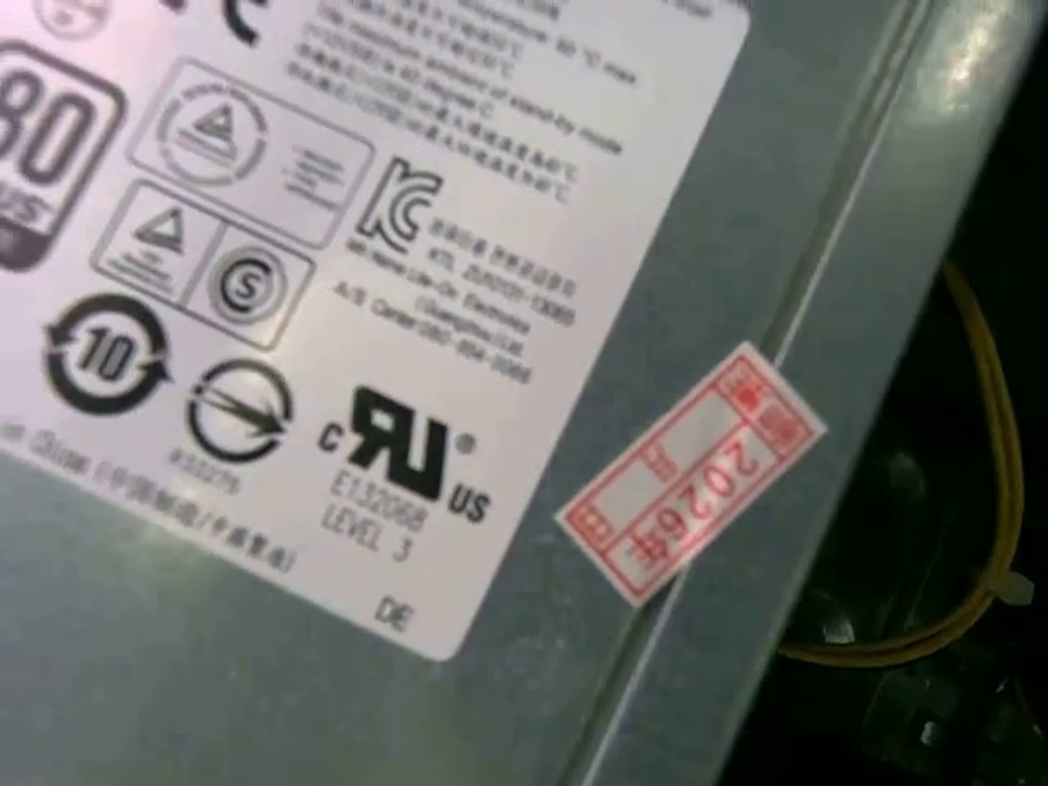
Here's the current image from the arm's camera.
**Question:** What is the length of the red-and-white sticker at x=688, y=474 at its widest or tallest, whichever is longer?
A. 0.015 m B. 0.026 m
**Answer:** A.

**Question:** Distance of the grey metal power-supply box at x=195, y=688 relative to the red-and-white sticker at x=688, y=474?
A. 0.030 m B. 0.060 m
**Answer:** A.

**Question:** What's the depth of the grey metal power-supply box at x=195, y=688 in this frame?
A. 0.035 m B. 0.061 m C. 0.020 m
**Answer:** A.

